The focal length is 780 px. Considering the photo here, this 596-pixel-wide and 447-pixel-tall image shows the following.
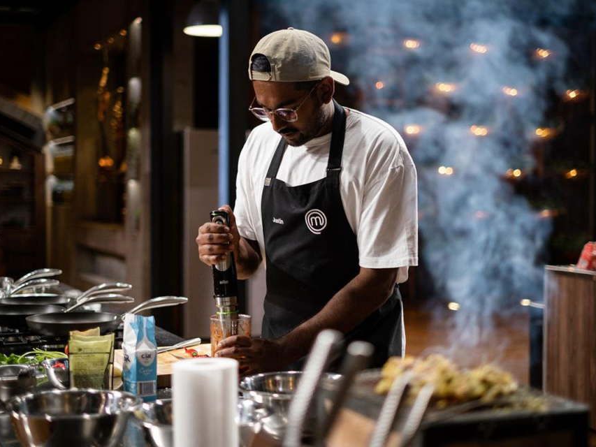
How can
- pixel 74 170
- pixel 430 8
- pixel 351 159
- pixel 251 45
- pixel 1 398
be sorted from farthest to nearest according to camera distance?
pixel 74 170 → pixel 430 8 → pixel 251 45 → pixel 351 159 → pixel 1 398

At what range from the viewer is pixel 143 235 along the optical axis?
703cm

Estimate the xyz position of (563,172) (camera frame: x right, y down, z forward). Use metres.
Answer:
(2.80, -0.53, 8.18)

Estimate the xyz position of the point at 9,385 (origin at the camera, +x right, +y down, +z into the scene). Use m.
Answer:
(-0.65, 0.36, 1.76)

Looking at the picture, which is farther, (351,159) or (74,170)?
(74,170)

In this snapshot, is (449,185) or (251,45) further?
(449,185)

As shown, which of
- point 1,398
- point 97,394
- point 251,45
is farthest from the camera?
point 251,45

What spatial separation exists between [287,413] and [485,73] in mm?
7647

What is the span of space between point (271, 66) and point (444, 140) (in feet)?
22.5

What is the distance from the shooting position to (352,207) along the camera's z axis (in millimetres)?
2287

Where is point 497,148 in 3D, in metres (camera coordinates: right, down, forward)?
(2.24, -0.84, 8.71)

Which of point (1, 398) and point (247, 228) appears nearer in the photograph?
point (1, 398)

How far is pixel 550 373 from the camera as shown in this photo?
5072 millimetres

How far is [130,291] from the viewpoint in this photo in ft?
25.1

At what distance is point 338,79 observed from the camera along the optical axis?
2.32 m

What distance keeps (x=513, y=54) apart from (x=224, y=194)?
4320 millimetres

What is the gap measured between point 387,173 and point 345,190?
139mm

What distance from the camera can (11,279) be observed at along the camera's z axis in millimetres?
3472

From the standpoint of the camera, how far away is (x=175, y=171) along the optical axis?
6901 mm

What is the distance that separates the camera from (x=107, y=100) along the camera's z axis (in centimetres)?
875

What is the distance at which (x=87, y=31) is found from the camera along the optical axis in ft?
29.2

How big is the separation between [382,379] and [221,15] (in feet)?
15.7

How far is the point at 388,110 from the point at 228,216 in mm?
6334
